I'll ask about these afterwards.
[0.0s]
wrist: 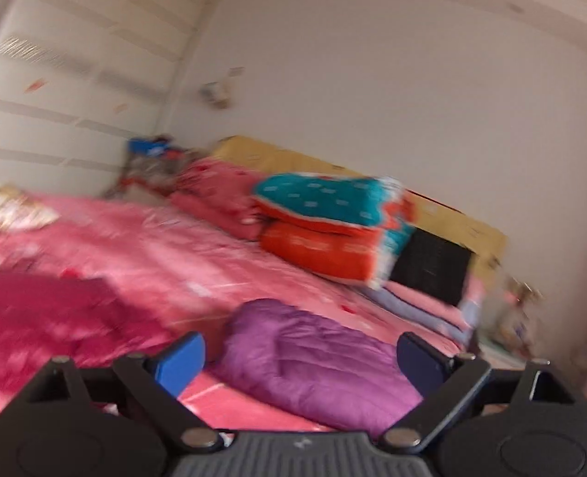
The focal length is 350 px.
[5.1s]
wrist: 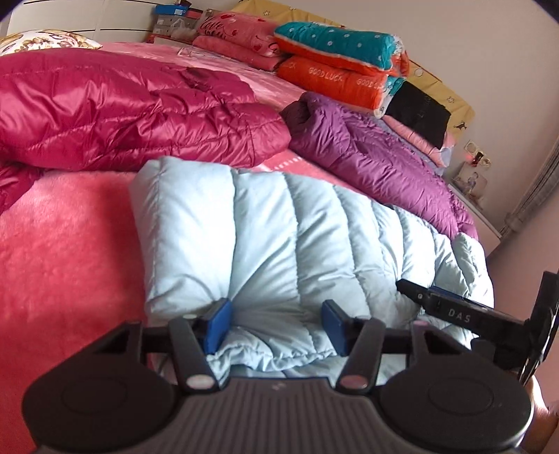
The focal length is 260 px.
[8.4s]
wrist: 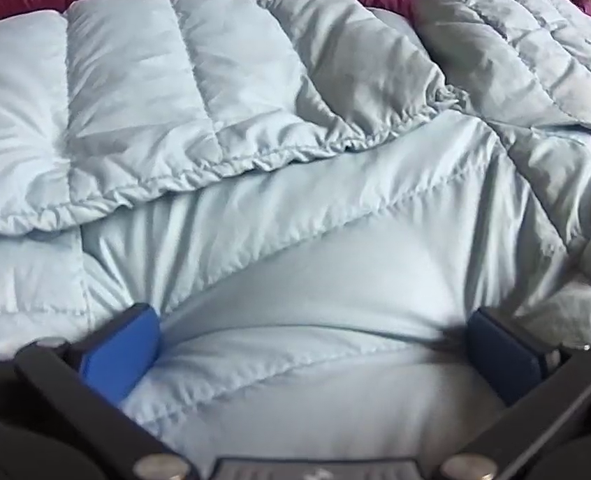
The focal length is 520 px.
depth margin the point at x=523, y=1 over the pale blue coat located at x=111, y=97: 0.3 ft
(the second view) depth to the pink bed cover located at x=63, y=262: 0.4 ft
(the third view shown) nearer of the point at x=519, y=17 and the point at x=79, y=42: the point at x=79, y=42
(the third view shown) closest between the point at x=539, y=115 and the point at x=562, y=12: the point at x=539, y=115
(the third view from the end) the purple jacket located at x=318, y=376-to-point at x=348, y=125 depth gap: 4.9 ft
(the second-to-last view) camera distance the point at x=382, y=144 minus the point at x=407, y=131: -2.3 ft
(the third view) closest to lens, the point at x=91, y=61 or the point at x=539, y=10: the point at x=91, y=61
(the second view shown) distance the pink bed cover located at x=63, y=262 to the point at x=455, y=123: 6.3 ft
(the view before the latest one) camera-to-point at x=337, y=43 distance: 3.1 ft
